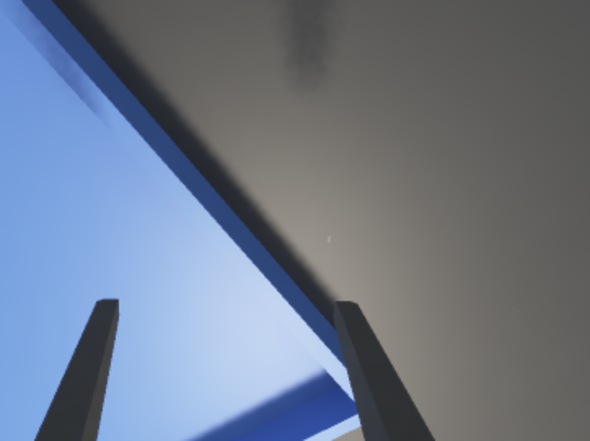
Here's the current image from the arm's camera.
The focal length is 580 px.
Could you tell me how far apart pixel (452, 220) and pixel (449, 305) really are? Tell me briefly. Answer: Straight-line distance, pixel (452, 220) to pixel (449, 305): 38 mm.
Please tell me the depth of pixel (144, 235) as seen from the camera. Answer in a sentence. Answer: In camera coordinates, pixel (144, 235) has a depth of 200 mm.
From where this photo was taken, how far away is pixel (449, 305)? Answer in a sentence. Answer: The z-distance from the camera to pixel (449, 305) is 235 mm.
